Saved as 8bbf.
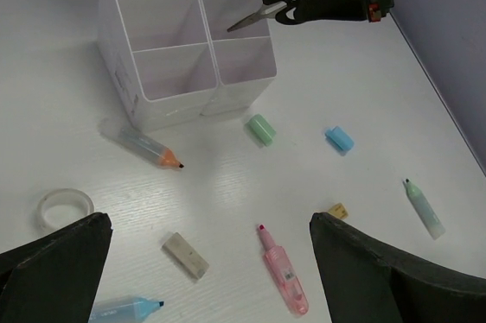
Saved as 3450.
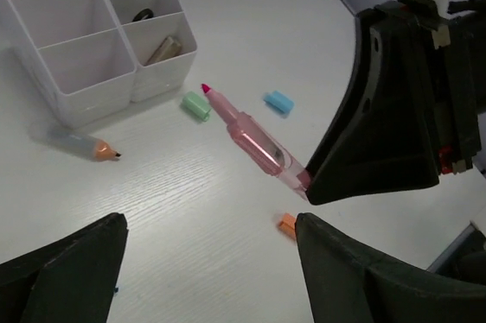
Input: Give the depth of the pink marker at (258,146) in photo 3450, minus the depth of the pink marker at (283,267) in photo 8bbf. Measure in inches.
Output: -7.0 inches
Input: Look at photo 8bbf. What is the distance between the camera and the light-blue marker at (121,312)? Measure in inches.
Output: 12.6 inches
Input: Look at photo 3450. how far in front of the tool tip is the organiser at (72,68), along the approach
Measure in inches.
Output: 10.5 inches
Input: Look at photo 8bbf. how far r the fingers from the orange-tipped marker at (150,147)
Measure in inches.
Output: 10.4 inches
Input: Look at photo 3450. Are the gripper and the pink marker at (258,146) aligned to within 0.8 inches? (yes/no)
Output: No
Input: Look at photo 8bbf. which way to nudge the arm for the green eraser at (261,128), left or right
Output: Right
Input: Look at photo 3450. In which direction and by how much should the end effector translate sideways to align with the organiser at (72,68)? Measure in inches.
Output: Left: 6.6 inches
